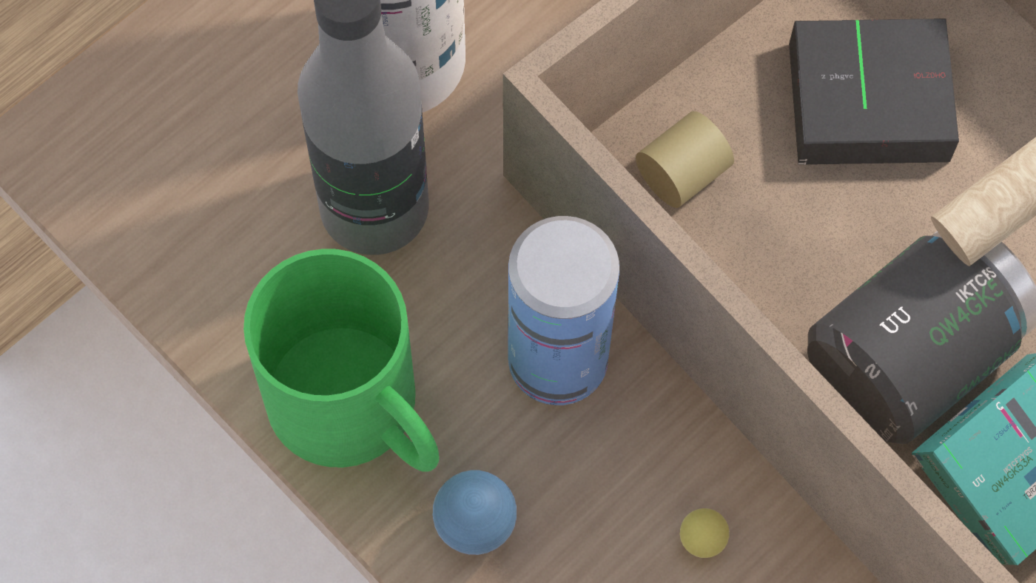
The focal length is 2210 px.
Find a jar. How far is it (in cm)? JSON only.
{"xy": [923, 334], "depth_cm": 110.0}
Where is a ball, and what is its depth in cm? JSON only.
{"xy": [474, 512], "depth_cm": 110.3}
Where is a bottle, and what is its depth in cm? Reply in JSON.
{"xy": [364, 130], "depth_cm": 106.6}
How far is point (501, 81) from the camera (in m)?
1.240
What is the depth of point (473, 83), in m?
1.240
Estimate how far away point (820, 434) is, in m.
1.064
